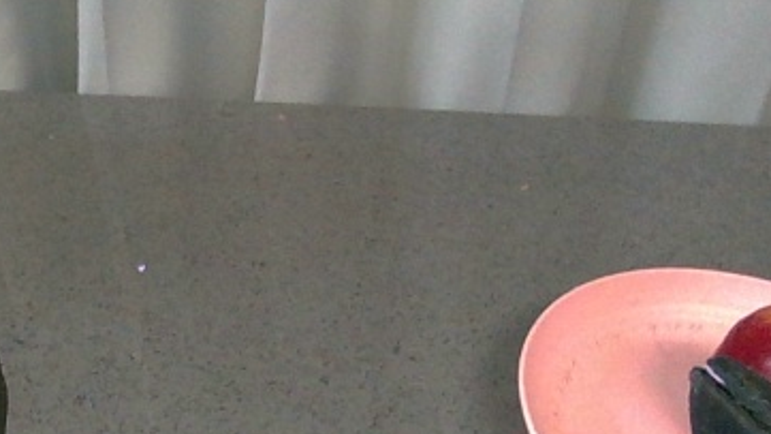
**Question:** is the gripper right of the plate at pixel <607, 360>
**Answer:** No

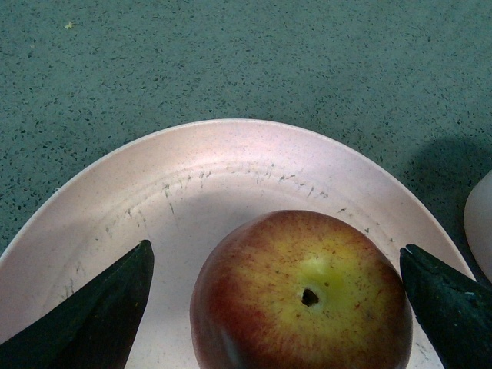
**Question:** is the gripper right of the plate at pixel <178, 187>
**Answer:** Yes

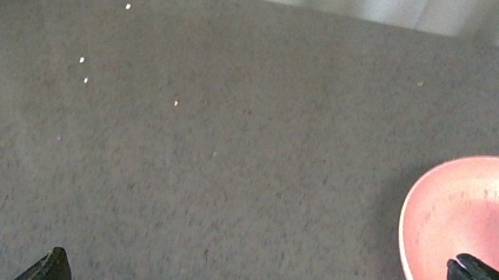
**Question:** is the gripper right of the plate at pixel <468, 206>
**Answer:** No

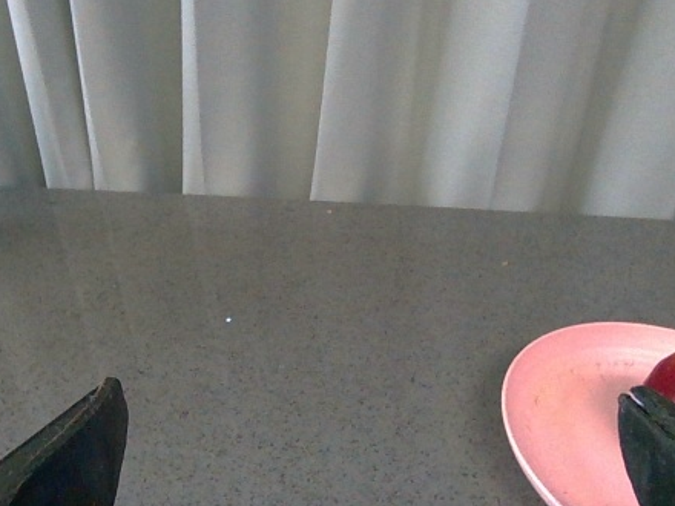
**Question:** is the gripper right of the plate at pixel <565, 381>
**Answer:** No

